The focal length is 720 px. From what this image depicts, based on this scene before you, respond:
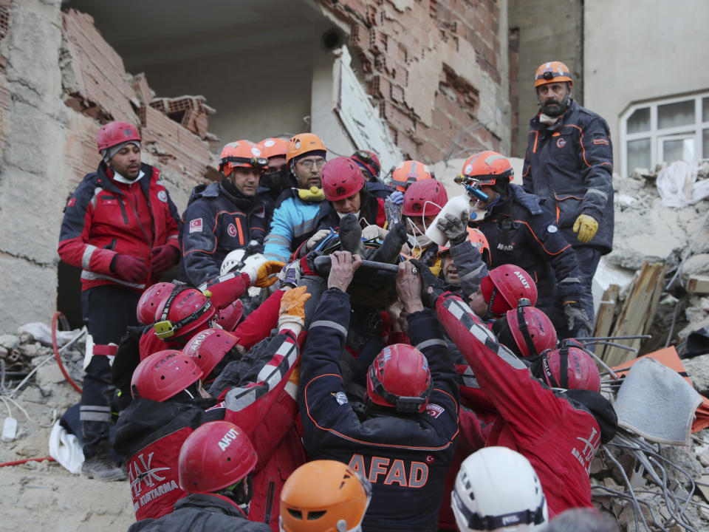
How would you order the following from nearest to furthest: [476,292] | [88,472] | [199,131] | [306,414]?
[306,414] → [476,292] → [88,472] → [199,131]

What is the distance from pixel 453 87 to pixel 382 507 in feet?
31.5

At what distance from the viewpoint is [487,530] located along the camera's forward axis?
7.56 ft

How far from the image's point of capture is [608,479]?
4.18 metres

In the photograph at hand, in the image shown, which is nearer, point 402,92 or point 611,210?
point 611,210

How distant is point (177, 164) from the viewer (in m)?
8.05

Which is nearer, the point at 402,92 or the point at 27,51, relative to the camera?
the point at 27,51

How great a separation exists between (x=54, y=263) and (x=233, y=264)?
254 cm

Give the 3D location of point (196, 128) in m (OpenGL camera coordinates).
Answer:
(-1.85, 1.62, -8.47)

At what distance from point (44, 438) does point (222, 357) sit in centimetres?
238

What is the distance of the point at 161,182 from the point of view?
765cm

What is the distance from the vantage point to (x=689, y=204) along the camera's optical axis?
903 cm

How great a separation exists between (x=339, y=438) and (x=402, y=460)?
28 cm

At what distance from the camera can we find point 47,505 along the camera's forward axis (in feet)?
14.6

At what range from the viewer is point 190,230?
203 inches

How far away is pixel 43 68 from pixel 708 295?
682cm

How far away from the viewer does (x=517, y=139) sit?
53.1ft

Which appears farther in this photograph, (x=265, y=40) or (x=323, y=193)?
(x=265, y=40)

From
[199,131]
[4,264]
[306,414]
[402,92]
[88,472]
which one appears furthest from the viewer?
[402,92]

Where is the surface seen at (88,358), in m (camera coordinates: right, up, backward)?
(-1.92, -0.67, -5.22)

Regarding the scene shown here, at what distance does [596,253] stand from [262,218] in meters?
2.60

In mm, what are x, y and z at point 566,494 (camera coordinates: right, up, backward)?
(868, -935, -2947)

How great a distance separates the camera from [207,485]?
8.80 ft
